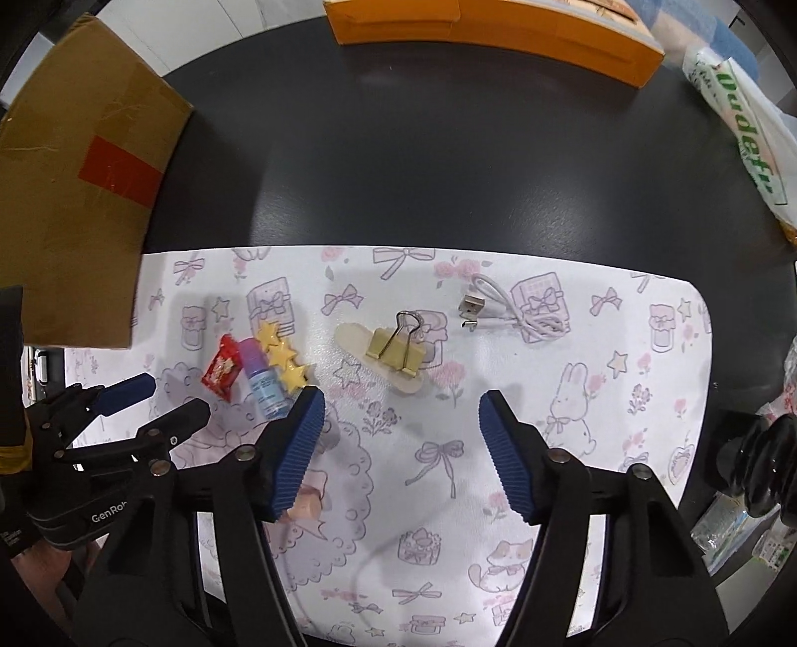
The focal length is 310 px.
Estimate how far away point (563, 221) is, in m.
0.192
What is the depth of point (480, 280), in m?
0.195
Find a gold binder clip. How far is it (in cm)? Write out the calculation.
Position in the image: (394, 349)
Edge pixels: (377, 328), (424, 349)
Size in the image = √((424 − 377)² + (349 − 328)²) = 51 px
Real size ≈ 3.1 cm
Depth = focal length × real size ÷ size in the image = 310 × 3.1 ÷ 51 = 18.8 cm
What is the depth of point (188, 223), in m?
0.228
